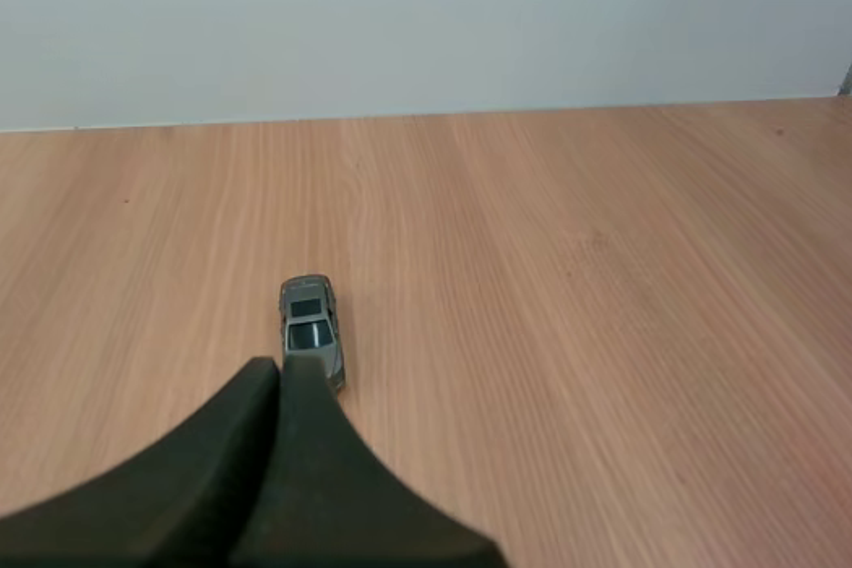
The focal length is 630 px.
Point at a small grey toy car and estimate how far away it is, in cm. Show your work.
Pixel: (305, 297)
Endpoints: (283, 338), (337, 330)
Size in pixels = √((337 - 283)² + (338 - 330)²) = 55 px
Actual size ≈ 2.4 cm
Depth = focal length · actual size / size in pixels = 630 · 2.4 / 55 = 27.5 cm
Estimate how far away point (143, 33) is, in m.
0.443
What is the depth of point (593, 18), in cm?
46.0
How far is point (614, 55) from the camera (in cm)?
47.9
